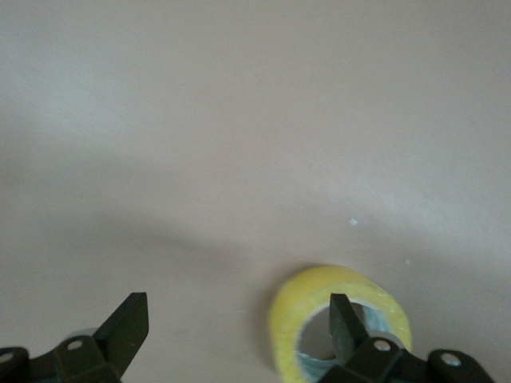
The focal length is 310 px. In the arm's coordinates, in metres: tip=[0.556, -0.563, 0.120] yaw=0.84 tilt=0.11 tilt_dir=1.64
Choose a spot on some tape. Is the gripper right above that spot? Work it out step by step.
Tape: pixel (304, 295)
Going straight down, the gripper lands at: (237, 262)
Error right in the image ~ 0.052 m
Error up in the image ~ -0.019 m
Image right, in the arm's axes = (cos(yaw), sin(yaw)) = (cos(0.84), sin(0.84)) = (0.667, 0.745)
Image up, in the arm's axes = (-sin(yaw), cos(yaw)) = (-0.745, 0.667)
Move = error right * image right + error up * image up = 0.052 * (0.667, 0.745) + (-0.019) * (-0.745, 0.667) = (0.049, 0.026) m
Target = tip + move = (0.556, -0.563) + (0.049, 0.026) = (0.605, -0.537) m
Length of the move = sqrt(0.049**2 + 0.026**2) = 0.055 m
Lined up (within 0.02 m)? 0.055 >= 0.02, so no
